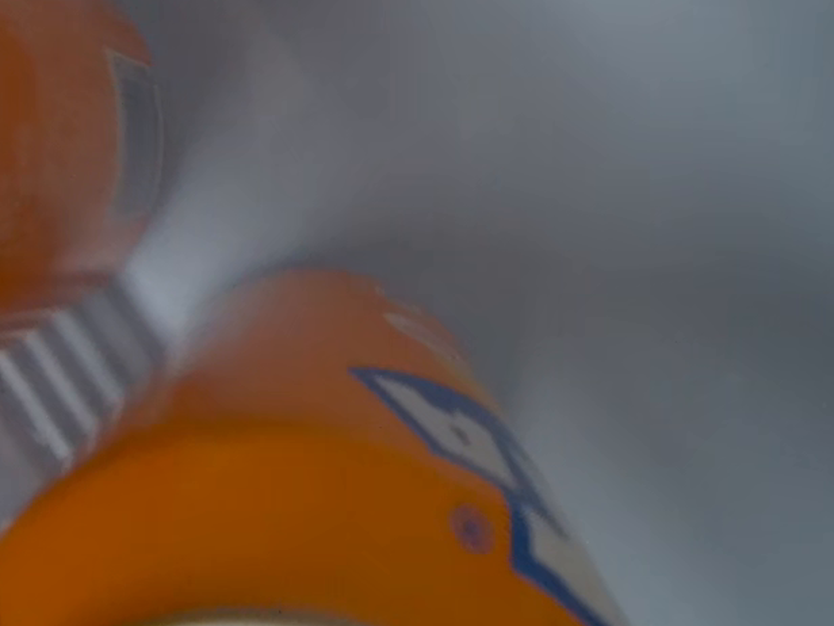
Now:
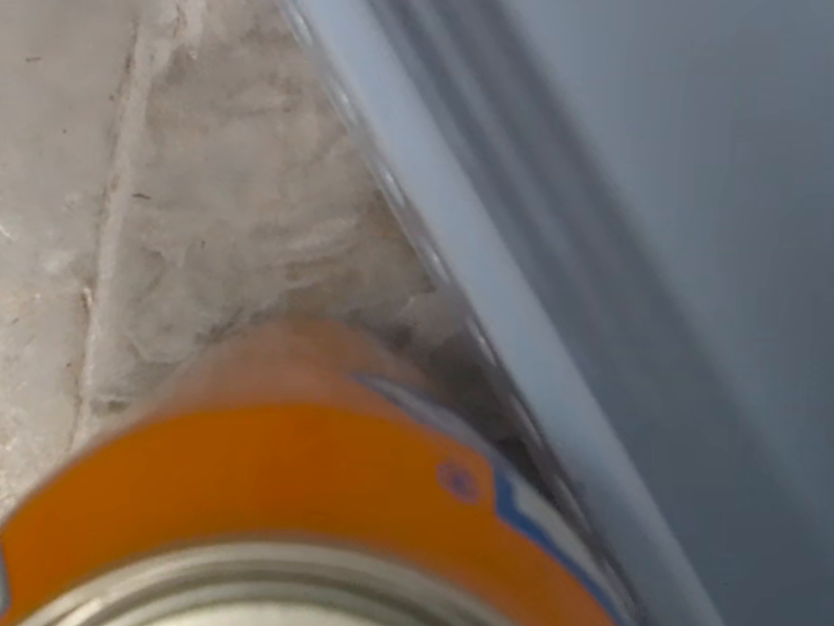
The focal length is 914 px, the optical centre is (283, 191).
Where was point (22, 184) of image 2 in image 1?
out of view
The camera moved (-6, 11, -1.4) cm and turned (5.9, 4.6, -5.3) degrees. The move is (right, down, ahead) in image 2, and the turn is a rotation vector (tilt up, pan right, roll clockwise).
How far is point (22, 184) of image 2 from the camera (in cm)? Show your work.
Match in image 1: out of view, so can't triangulate
Estimated depth ≈ 17.6 cm
